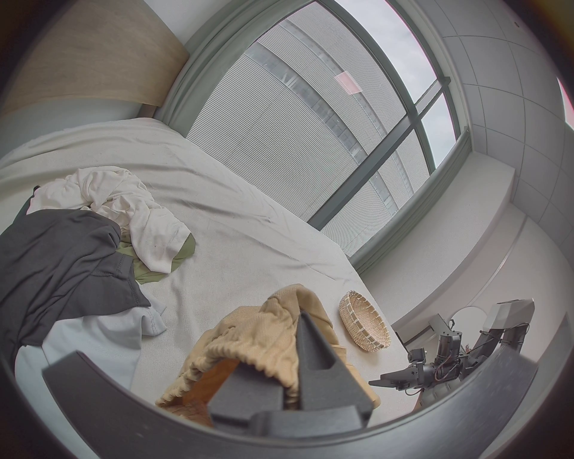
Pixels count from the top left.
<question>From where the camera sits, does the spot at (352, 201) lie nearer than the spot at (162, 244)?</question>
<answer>no</answer>
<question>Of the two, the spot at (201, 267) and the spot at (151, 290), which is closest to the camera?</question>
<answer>Going with the spot at (151, 290).</answer>
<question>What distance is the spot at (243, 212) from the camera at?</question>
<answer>I'd say 0.633 m.</answer>
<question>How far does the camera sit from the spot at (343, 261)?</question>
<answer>Roughly 1.262 m.</answer>
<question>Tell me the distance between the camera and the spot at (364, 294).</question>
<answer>Approximately 0.963 m.</answer>
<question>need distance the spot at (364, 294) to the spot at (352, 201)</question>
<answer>Just about 0.867 m.</answer>
